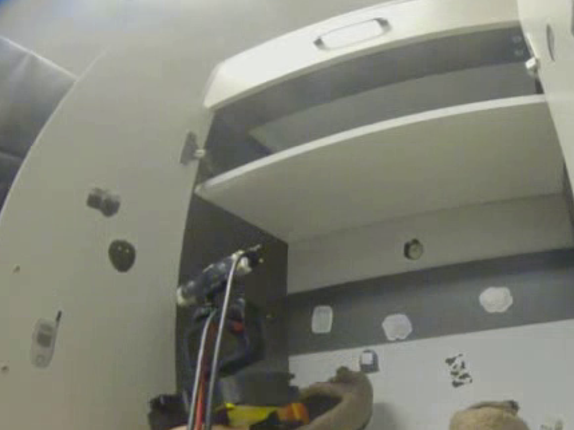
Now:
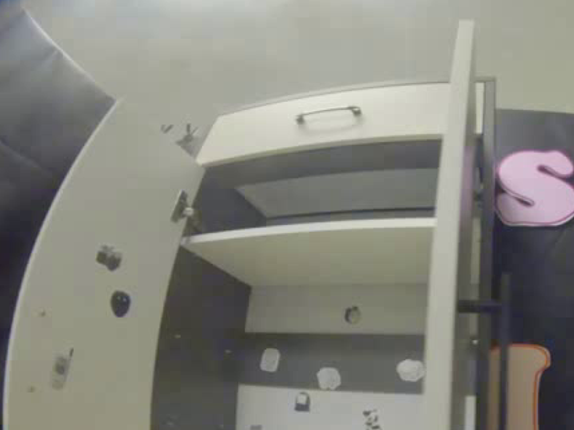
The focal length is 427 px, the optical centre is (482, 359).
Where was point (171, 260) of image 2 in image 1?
[185, 210]
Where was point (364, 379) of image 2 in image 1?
[440, 321]
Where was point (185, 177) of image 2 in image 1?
[191, 119]
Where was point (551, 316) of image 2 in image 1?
out of view
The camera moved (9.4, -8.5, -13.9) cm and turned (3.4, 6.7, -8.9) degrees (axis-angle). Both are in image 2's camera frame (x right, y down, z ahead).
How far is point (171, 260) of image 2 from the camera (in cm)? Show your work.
In image 1: (185, 210)
Lens distortion: too large to triangulate
Depth ≈ 53.7 cm
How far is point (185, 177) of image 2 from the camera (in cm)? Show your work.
In image 1: (191, 119)
Lens distortion: too large to triangulate
Depth ≈ 52.1 cm
